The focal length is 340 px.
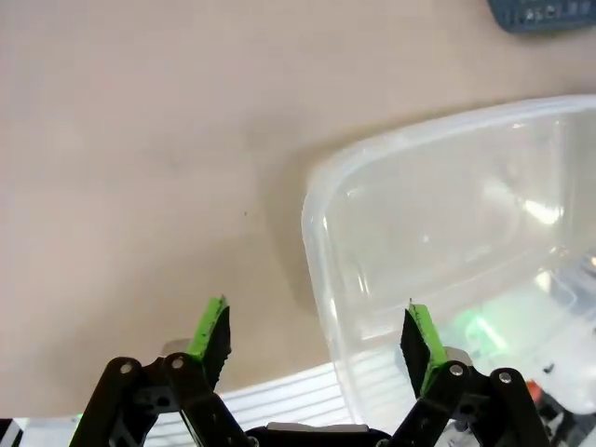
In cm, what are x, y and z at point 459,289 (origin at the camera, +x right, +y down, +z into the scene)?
(15.5, 5.8, 29.6)

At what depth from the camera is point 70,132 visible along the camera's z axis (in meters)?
0.198

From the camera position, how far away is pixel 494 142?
25.9cm

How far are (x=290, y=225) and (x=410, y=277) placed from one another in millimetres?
117

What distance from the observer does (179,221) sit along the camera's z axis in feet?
0.765

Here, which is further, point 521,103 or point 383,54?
point 521,103

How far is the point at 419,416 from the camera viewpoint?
0.272ft

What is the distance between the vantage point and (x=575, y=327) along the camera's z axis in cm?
32.4

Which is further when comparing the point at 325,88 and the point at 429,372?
the point at 325,88

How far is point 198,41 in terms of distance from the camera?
19.8cm

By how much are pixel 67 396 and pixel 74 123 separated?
26.8cm

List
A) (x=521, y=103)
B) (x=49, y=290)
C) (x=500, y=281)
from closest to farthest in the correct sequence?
(x=49, y=290) → (x=521, y=103) → (x=500, y=281)

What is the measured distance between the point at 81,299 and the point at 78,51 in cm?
19.4

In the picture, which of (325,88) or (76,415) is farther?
(76,415)

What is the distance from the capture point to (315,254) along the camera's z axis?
25.9 centimetres

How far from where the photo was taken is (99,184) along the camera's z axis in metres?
0.214

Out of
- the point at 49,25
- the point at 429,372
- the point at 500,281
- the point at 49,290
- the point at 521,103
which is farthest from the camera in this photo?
the point at 500,281

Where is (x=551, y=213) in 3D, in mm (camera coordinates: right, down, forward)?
(278, -16, 296)

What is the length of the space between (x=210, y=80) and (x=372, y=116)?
0.388ft

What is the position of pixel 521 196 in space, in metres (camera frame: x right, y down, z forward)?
(0.219, -0.031, 0.281)

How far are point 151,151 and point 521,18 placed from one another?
31.9 cm

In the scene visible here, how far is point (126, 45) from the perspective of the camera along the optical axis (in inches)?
7.42

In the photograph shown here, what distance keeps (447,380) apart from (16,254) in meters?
0.311
